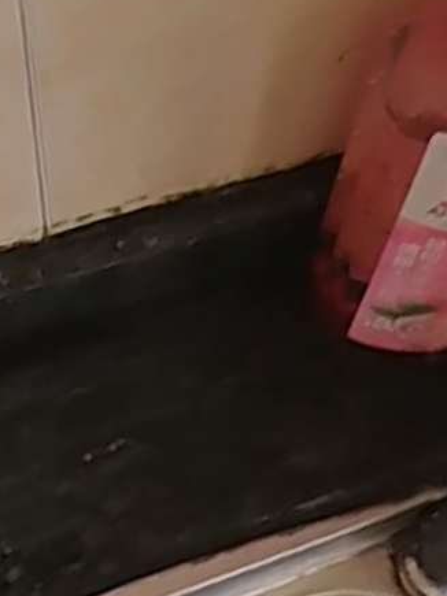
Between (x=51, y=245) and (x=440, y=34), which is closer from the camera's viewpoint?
(x=440, y=34)

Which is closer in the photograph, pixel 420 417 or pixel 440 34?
pixel 440 34

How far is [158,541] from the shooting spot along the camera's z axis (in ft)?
1.430

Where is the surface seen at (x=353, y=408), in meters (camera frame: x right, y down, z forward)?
(0.063, 0.054, 0.478)

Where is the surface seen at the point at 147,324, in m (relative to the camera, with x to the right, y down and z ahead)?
(-0.037, 0.013, 0.480)

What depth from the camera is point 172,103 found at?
40.8 cm

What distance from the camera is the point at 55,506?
439 millimetres

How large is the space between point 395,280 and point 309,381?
77 millimetres

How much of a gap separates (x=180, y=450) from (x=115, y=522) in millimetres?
46

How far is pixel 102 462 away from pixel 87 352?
5.4 centimetres

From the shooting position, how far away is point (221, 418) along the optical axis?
0.467 m

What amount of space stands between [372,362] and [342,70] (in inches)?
5.67

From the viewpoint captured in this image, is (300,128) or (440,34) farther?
(300,128)

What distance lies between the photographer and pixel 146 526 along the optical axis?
0.437 meters

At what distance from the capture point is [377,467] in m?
0.467

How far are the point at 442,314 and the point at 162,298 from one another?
0.134 meters

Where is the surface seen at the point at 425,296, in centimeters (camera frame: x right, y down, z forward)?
(8.9, -0.1, 43.6)

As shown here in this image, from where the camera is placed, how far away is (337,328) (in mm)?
484

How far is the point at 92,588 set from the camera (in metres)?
0.423

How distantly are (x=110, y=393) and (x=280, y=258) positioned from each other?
0.105m

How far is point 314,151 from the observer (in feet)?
1.554
